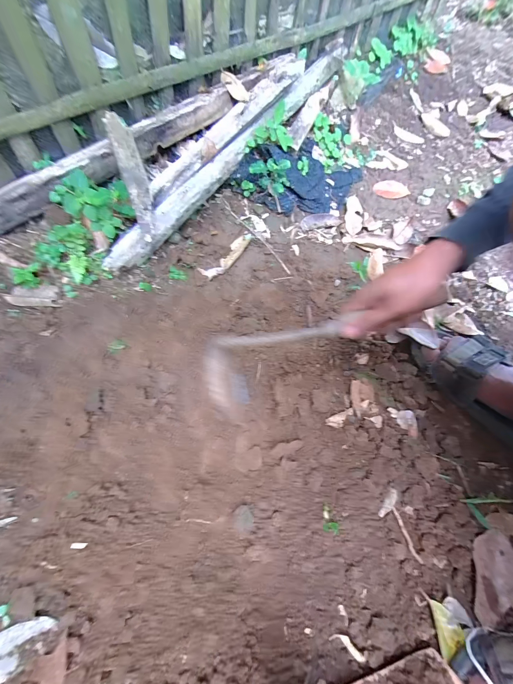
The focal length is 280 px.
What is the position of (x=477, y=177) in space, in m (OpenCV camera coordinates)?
(0.613, -0.457, 0.773)

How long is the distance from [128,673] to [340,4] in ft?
4.583

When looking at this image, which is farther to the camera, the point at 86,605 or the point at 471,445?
the point at 471,445

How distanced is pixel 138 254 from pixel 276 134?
0.408 metres

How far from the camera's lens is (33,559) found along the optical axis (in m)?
0.390

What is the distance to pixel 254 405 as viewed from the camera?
481 millimetres

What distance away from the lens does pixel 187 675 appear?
13.65 inches

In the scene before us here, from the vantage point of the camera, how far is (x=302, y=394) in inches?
19.31

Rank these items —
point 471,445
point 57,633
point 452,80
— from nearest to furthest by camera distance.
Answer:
point 57,633 → point 471,445 → point 452,80

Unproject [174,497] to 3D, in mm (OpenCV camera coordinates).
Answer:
(-127, 239, 430)

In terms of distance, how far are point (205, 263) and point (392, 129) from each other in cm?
74.7

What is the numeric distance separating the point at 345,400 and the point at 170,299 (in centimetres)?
37.5

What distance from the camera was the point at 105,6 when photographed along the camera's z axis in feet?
1.472

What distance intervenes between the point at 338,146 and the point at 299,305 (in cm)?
48.7

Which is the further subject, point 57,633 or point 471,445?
point 471,445

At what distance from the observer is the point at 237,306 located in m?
0.580

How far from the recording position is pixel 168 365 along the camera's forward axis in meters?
0.515

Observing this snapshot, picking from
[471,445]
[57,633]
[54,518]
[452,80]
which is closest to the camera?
[57,633]

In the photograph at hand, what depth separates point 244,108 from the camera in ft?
1.908

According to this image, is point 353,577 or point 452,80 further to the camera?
point 452,80

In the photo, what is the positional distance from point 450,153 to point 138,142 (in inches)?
34.04

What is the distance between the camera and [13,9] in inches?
15.34

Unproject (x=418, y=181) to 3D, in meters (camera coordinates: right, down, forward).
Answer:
(0.447, -0.445, 0.772)
